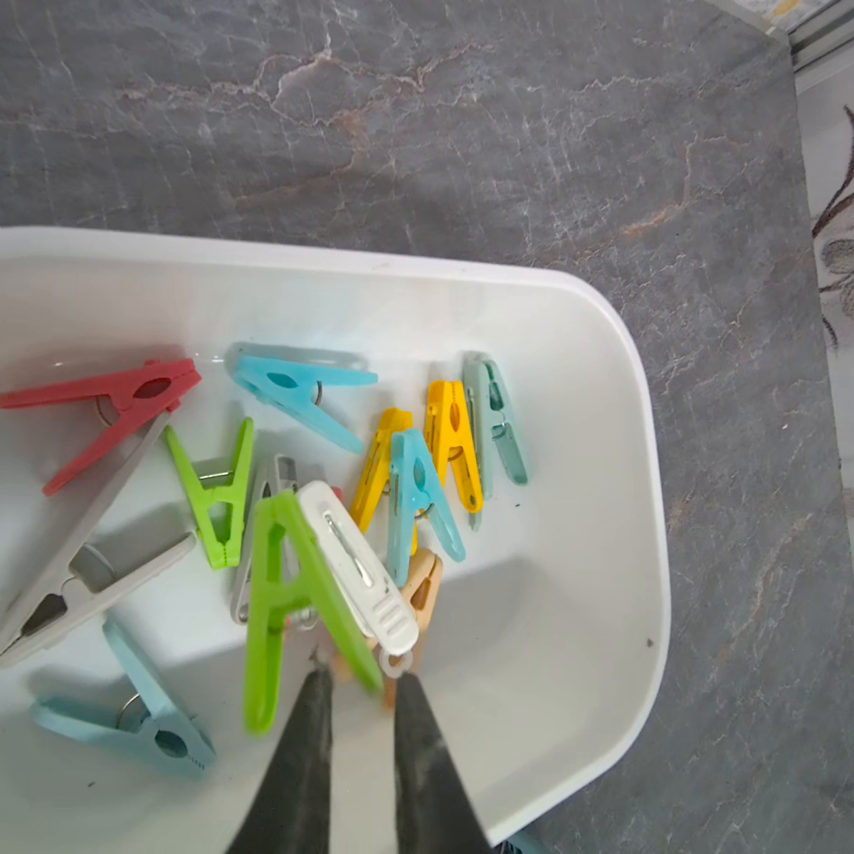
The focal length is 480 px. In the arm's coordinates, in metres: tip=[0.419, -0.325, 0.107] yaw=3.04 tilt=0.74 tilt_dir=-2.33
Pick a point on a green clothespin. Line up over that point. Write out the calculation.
Green clothespin: at (223, 549)
Spot straight below the gripper: (244, 598)
Offset right in the image ≈ -0.009 m
Offset up in the image ≈ 0.016 m
Image right, in the arm's axes = (cos(yaw), sin(yaw)) = (cos(3.04), sin(3.04)) = (-0.995, 0.101)
Image up, in the arm's axes = (-sin(yaw), cos(yaw)) = (-0.101, -0.995)
Move = offset right * image right + offset up * image up = -0.009 * (-0.995, 0.101) + 0.016 * (-0.101, -0.995) = (0.007, -0.017) m
Goal = tip + move = (0.419, -0.325) + (0.007, -0.017) = (0.426, -0.342) m
Distance to move = sqrt(0.007^2 + (-0.017)^2) = 0.018 m
Lined up already (within 0.02 m)? 0.018 < 0.02, so yes
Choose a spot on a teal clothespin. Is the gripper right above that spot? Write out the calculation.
Teal clothespin: at (156, 734)
Spot straight below the gripper: (244, 598)
Offset right in the image ≈ -0.026 m
Offset up in the image ≈ -0.036 m
Image right, in the arm's axes = (cos(yaw), sin(yaw)) = (cos(3.04), sin(3.04)) = (-0.995, 0.101)
Image up, in the arm's axes = (-sin(yaw), cos(yaw)) = (-0.101, -0.995)
Move = offset right * image right + offset up * image up = -0.026 * (-0.995, 0.101) + (-0.036) * (-0.101, -0.995) = (0.030, 0.033) m
Goal = tip + move = (0.419, -0.325) + (0.030, 0.033) = (0.449, -0.292) m
Distance to move = sqrt(0.030^2 + 0.033^2) = 0.045 m
Lined up (within 0.02 m)? 0.045 >= 0.02, so no
